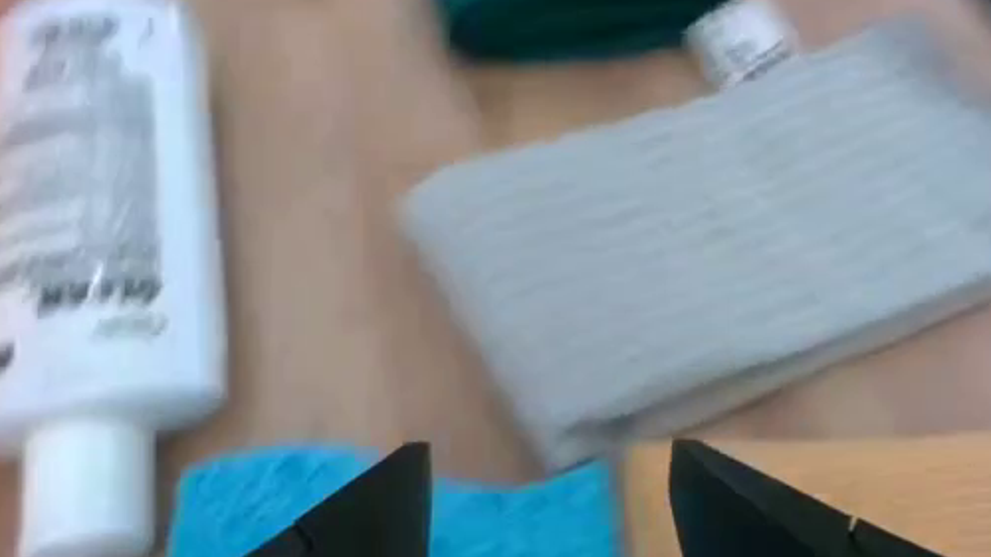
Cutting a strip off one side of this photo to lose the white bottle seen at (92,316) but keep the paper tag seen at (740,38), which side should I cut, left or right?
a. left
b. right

a

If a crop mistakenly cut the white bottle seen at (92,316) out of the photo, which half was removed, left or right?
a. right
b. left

b

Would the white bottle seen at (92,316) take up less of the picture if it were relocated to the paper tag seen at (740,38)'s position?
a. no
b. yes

b

